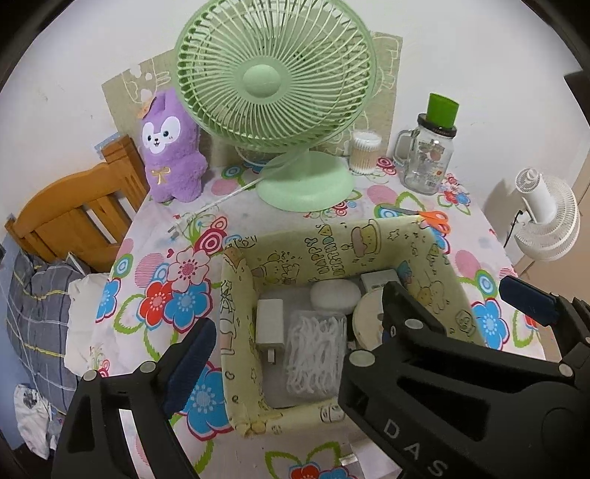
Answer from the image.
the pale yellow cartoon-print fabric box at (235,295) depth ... 17.8 cm
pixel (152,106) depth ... 30.6 cm
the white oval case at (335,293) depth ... 23.8 cm
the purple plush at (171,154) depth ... 33.4 cm
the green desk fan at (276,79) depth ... 17.0 cm
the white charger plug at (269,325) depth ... 19.9 cm
